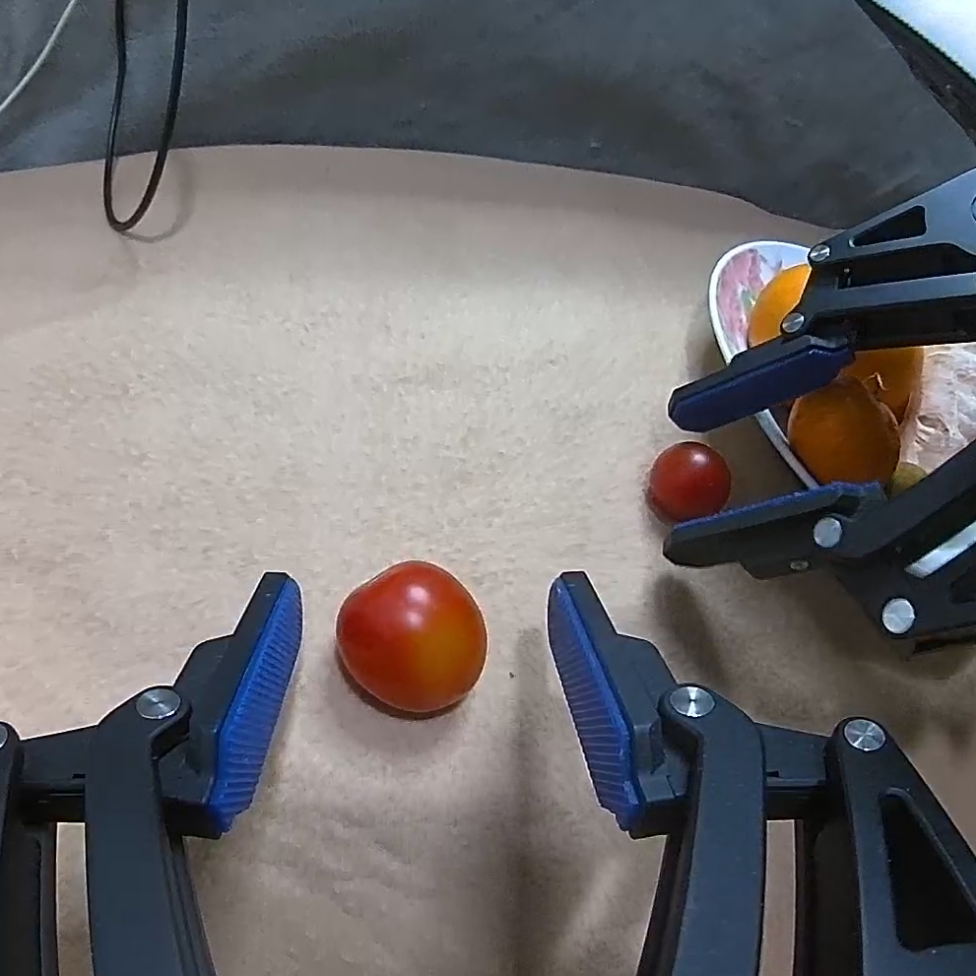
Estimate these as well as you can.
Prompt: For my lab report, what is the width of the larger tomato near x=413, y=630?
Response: ~3.0 cm.

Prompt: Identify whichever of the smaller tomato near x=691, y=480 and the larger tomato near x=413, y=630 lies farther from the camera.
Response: The smaller tomato.

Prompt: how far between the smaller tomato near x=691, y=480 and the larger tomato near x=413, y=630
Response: ~9.6 cm.

